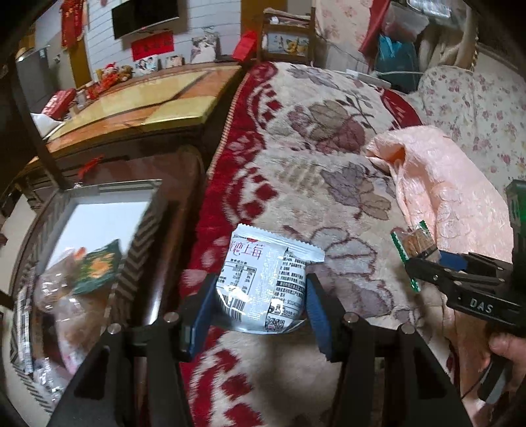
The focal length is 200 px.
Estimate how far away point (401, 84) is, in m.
0.513
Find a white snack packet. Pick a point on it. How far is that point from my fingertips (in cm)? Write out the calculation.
Where the fingertips would meet: at (260, 279), depth ≈ 13.1 cm
White snack packet: at (260, 286), depth ≈ 10.3 cm
Ahead = object depth − fingertip depth = 10.3 − 13.1 = -2.8 cm
Right of the fingertips ≈ 0.0 cm
Down from the fingertips ≈ -0.3 cm
Distance = √(ahead² + right² + down²) = √((-2.8)² + 0.0² + (-0.3)²) = 2.8 cm
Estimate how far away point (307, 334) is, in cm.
16.5
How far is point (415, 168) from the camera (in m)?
0.243
